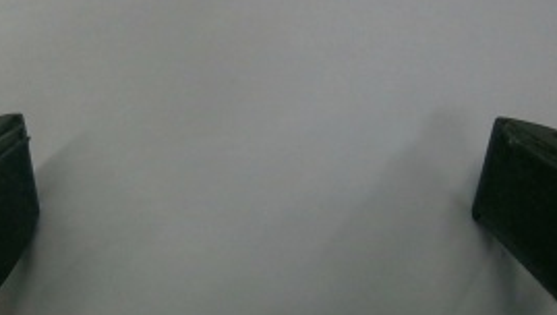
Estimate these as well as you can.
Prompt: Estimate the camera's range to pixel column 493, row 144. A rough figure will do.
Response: The camera is 9 centimeters from pixel column 493, row 144.

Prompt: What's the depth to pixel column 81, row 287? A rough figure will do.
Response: That's 9 centimeters.

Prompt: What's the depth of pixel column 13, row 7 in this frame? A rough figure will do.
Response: Roughly 11 centimeters from the viewpoint.

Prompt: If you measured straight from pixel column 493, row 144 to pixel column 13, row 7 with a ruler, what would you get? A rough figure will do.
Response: 12 centimeters

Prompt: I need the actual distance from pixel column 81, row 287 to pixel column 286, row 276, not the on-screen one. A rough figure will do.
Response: Estimated: 4 centimeters.

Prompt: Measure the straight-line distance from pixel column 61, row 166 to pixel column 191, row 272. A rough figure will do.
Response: approx 4 centimeters

